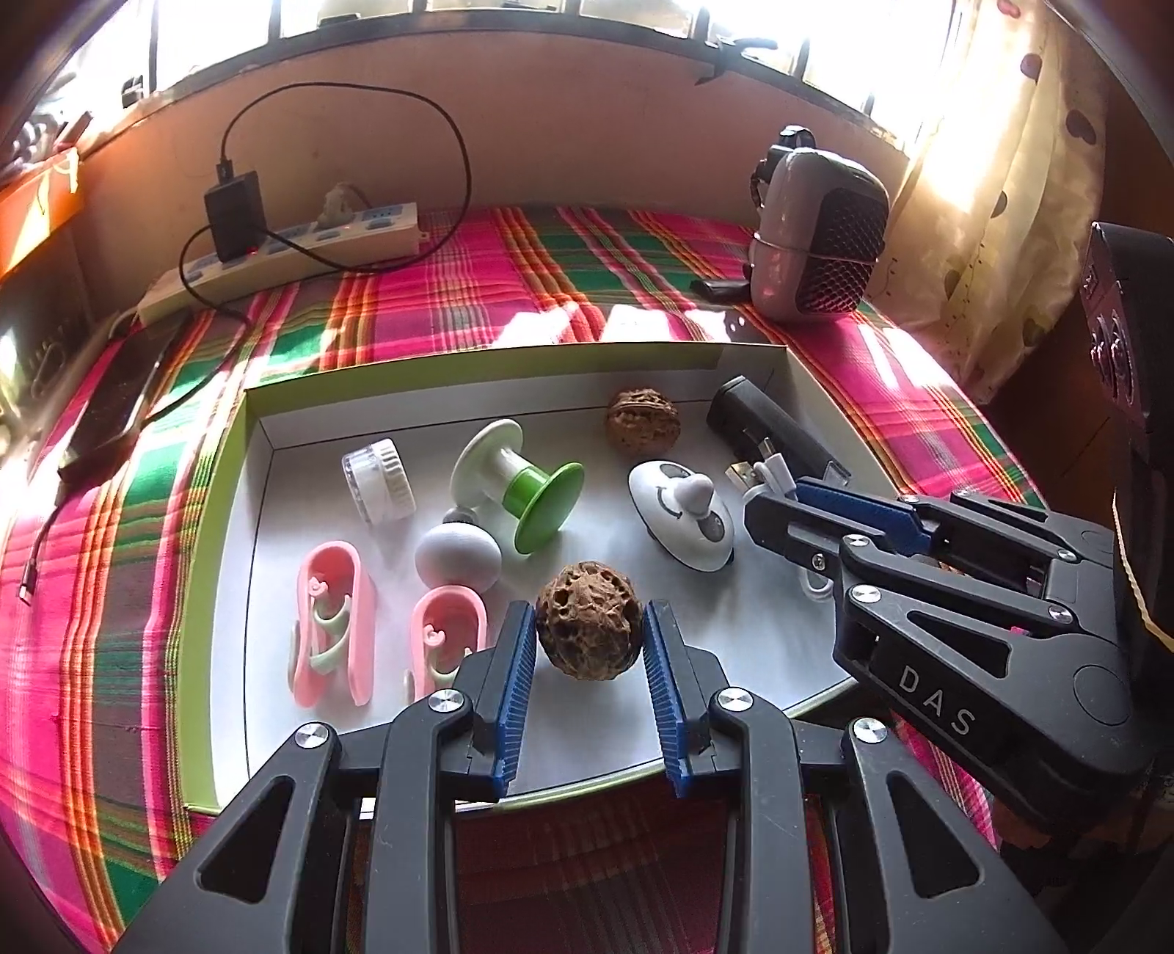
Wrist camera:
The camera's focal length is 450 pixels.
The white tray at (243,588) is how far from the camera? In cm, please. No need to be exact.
12

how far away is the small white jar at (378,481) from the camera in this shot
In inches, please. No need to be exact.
5

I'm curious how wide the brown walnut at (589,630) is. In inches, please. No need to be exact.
1

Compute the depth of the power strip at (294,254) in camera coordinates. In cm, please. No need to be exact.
25

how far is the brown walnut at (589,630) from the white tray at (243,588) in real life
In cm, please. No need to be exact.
12

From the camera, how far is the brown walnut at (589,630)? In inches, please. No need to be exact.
4

